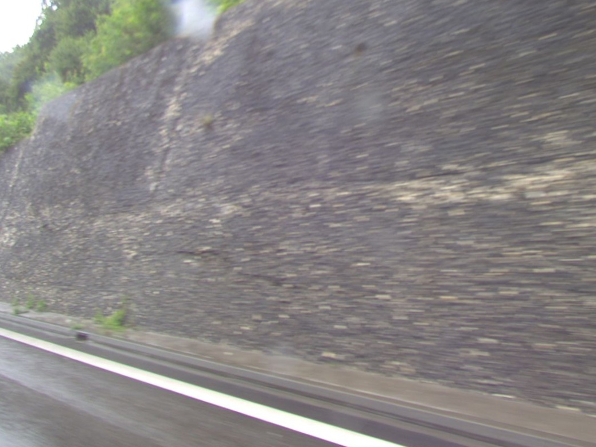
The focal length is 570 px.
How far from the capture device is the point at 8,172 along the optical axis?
2035 cm

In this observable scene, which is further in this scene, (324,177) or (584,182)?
(324,177)

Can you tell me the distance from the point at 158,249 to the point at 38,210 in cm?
732

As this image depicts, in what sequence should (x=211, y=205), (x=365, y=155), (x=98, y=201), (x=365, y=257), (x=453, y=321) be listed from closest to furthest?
(x=453, y=321), (x=365, y=257), (x=365, y=155), (x=211, y=205), (x=98, y=201)

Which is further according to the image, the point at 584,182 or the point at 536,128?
the point at 536,128

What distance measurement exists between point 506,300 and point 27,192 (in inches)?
636

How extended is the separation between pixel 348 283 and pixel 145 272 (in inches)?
201

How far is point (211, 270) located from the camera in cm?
915

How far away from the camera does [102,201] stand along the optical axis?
13.2 m

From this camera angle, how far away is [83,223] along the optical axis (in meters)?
13.5

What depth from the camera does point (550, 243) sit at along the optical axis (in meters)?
5.19

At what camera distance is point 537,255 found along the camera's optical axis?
17.4 ft

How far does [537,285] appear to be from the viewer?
5137 mm

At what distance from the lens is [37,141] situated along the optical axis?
1882 cm

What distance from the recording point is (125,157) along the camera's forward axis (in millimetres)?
13070

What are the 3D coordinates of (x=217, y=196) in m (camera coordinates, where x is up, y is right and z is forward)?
(0.43, -1.34, 9.68)

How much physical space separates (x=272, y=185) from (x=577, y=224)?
4.64 meters

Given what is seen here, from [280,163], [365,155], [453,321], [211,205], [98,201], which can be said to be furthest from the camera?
[98,201]

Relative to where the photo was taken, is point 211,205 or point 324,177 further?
point 211,205

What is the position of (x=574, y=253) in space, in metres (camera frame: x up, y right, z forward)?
(-0.26, 2.50, 5.02)

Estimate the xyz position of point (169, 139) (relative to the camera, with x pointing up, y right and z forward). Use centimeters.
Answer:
(163, -257, 1176)

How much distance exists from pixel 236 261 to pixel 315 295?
1849 millimetres

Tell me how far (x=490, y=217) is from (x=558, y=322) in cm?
128
